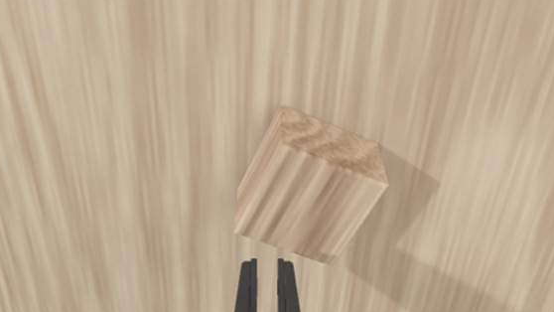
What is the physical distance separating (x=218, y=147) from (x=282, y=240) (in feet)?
0.101

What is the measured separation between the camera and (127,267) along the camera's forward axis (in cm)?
17.6

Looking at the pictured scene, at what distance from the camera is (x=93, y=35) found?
13.5 cm

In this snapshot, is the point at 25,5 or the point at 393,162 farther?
the point at 393,162

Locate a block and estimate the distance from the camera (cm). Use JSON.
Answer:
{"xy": [309, 187], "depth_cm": 13.4}

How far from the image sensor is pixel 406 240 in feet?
0.557

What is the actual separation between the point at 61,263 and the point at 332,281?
0.085 metres

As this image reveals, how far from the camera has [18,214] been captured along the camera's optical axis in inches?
6.47

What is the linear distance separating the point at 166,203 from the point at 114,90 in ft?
0.121

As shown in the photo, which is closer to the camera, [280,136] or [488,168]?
[280,136]

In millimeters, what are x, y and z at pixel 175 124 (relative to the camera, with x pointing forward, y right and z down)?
(148, -27, -8)

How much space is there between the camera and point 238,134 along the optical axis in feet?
0.492

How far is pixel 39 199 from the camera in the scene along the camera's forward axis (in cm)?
16.1

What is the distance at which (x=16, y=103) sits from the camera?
0.475 feet

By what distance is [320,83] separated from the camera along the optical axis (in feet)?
0.466

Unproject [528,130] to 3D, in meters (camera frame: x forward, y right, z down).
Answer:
(0.149, 0.066, -0.007)

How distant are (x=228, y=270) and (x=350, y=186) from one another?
2.40 inches
